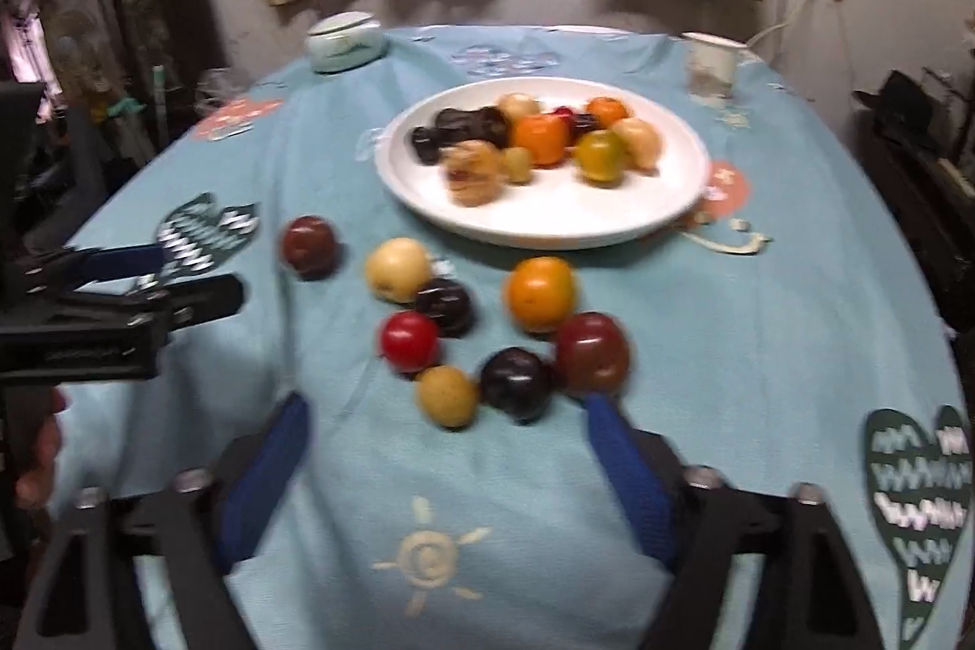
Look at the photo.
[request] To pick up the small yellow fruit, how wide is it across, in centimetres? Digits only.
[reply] 3.0
